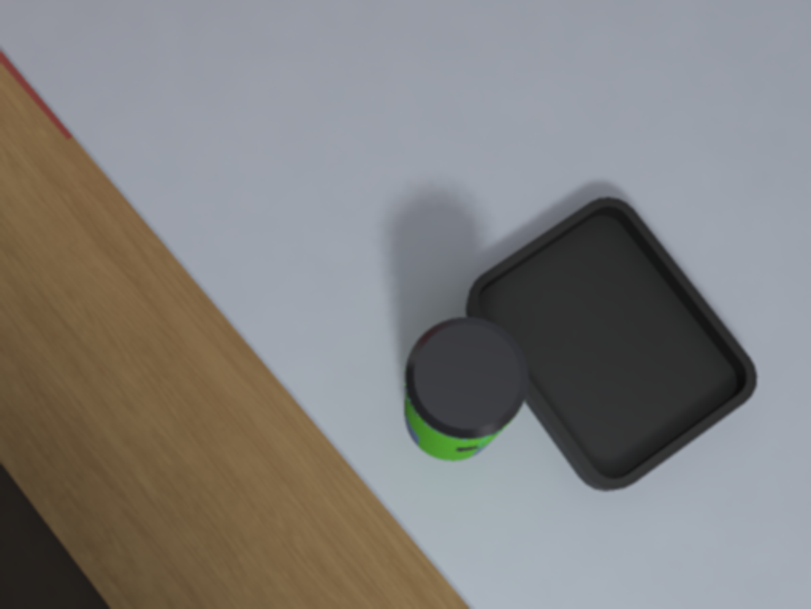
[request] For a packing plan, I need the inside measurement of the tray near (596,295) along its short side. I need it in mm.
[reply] 102
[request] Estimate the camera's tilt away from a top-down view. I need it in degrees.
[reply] 14
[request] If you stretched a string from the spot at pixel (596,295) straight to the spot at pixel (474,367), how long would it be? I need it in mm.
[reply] 165
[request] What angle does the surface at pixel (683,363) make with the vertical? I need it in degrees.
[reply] 90
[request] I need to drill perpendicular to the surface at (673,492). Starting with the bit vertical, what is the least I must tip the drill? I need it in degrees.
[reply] 0
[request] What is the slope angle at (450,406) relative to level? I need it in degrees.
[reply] 0
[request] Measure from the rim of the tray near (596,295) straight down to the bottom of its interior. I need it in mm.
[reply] 16
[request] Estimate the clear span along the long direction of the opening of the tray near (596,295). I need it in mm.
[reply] 129
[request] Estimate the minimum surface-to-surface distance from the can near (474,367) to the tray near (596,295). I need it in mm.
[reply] 12
